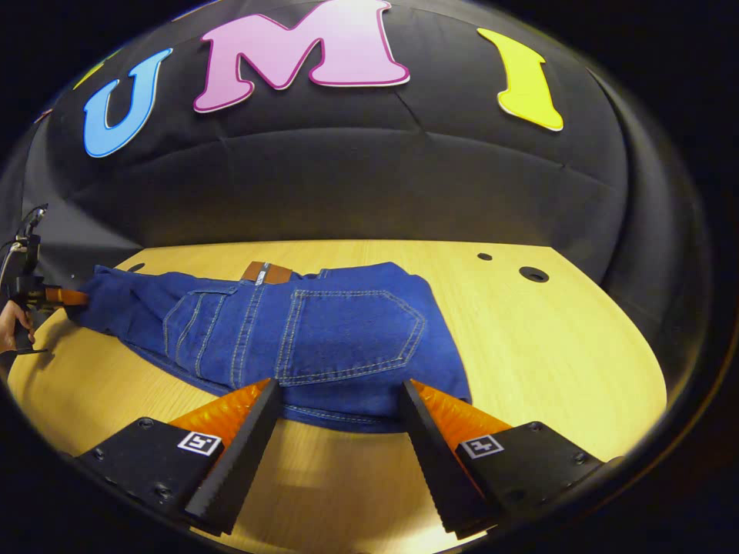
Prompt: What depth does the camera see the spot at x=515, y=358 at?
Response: 208 mm.

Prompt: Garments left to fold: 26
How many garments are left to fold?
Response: There are 26 garments left to fold.

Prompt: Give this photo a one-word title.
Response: Denim

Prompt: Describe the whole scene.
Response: A piece of blue denim clothing with light stitching lies on a light wooden tabletop, in front of a black fabric backdrop with large colourful letters. Two black and orange gripper jaws reach in from the bottom of the view. At the left edge, a hand holds another device against the end of the denim.

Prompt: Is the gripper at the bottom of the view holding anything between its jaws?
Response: Its jaws are open and nothing is clearly gripped between them, though their tips are at the near edge of the denim.

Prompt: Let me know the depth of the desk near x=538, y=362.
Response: 198 mm.

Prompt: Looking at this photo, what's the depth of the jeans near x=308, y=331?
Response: 202 mm.

